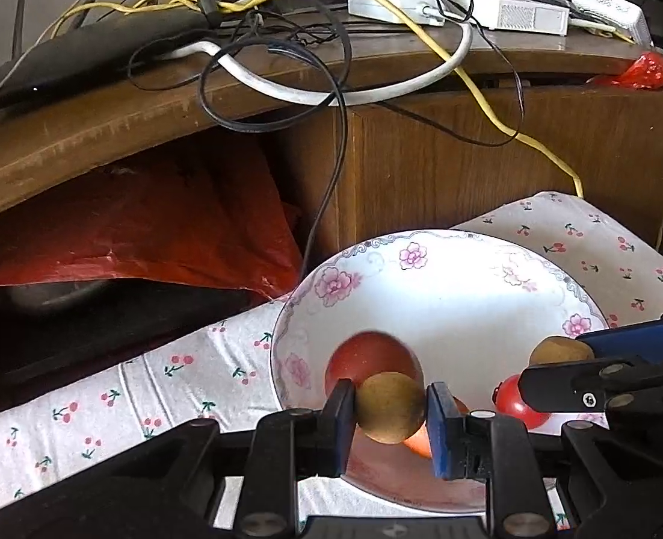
How far into the scene is the surface at (224, 159), counting from the camera (cm)?
=> about 43.0 cm
Which has the larger distance to the camera, the surface at (49, 350) or the surface at (627, 470)?
=> the surface at (49, 350)
Say the depth of the surface at (21, 146). Answer in cm.
=> about 19.7 cm
What's the depth of the surface at (487, 344) in this frame (cm)?
=> about 24.5 cm
How far apart, point to point, are the surface at (627, 470) and the surface at (487, 344) (cm)?
=> about 17.7 cm
Not the pixel distance, the real one: how far is the surface at (638, 267) from the surface at (243, 344) (cm)?
=> about 29.0 cm
